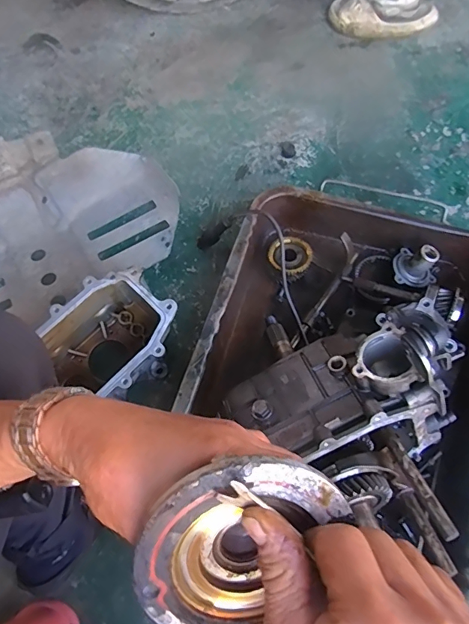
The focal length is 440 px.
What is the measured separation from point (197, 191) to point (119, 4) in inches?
25.39

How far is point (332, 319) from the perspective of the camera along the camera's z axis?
76.2cm

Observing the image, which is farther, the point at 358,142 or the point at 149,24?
the point at 149,24

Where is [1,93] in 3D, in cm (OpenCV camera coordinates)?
(-56.5, -52.9, 105.6)

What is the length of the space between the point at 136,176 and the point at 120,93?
28.9 centimetres

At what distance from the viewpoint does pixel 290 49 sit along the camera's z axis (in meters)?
1.073

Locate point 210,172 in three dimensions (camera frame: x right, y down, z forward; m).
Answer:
(-0.051, -0.299, 0.935)

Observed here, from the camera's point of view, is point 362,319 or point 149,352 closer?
point 149,352

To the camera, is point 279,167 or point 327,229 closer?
point 327,229

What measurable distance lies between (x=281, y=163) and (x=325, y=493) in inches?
32.37

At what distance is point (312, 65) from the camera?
1053mm

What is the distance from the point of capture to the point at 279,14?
3.697 ft

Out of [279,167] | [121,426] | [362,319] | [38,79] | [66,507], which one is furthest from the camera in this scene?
[38,79]

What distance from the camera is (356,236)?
0.809m

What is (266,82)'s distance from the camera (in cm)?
102.7

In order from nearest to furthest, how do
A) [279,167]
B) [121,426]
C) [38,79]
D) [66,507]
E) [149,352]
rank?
[121,426], [66,507], [149,352], [279,167], [38,79]

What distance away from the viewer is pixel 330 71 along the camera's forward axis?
104.2cm

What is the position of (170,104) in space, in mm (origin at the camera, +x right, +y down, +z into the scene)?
(-151, -491, 1030)

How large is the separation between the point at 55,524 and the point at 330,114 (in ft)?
3.054

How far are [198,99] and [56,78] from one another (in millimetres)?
348

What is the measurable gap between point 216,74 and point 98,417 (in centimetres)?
103.8

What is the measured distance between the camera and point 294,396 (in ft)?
1.865

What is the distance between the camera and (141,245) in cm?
83.7
